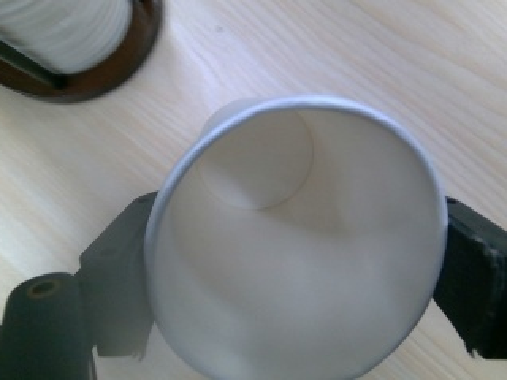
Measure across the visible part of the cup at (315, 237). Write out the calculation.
True span ≈ 6.6 cm
Endpoints: (146, 237), (446, 237)
Span in pixels = 446 - 146 = 300 px
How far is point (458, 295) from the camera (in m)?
0.076
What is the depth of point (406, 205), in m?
0.085
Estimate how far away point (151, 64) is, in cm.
19.1
